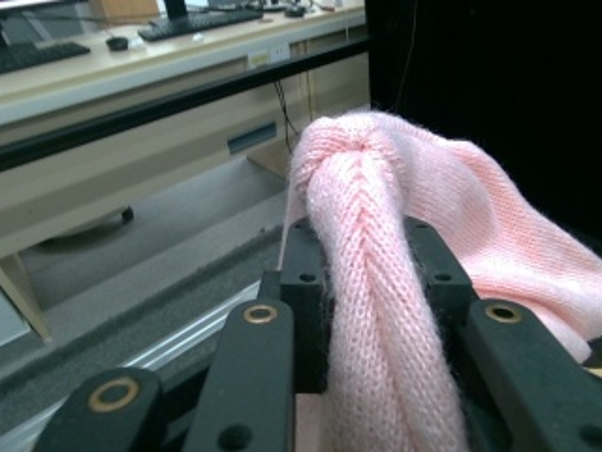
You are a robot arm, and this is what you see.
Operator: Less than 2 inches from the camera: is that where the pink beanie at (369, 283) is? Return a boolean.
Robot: False
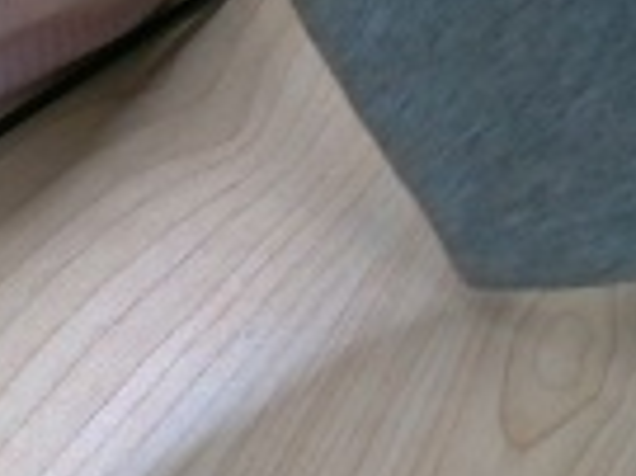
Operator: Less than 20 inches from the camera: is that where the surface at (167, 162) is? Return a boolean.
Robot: True
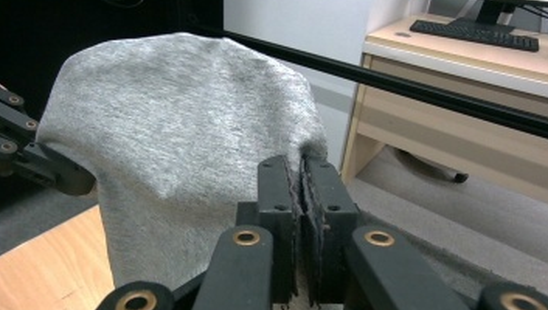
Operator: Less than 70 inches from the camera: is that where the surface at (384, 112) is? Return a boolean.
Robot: True
